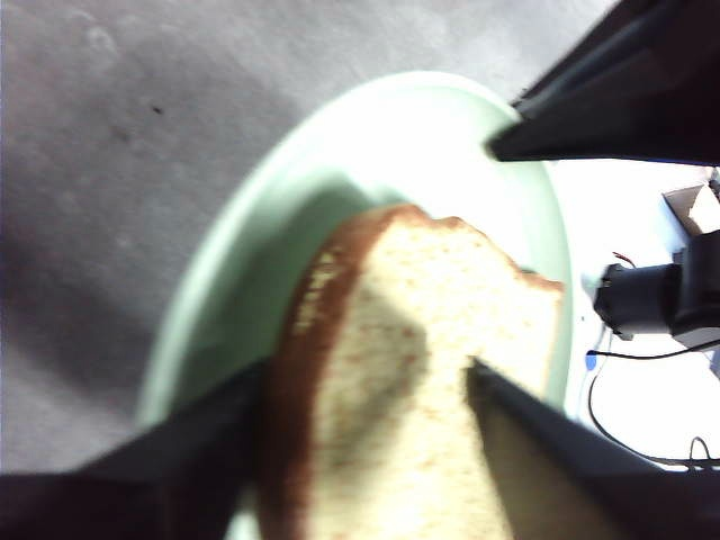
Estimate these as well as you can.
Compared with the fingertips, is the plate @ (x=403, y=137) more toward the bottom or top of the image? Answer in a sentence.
The plate @ (x=403, y=137) is nearer the top of the image than the fingertips.
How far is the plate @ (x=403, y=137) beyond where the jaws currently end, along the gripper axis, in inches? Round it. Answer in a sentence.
The forward offset of the plate @ (x=403, y=137) from the gripper's fingertips along the gripper's pointing direction is 2 in.
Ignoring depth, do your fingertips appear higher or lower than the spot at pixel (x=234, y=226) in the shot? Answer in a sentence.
The fingertips are lower in the shot.
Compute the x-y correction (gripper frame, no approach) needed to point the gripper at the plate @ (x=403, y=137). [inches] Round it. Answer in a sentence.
The in-plane displacement between the gripper axis and the plate @ (x=403, y=137) amounts to 0 in right and 2 in up.
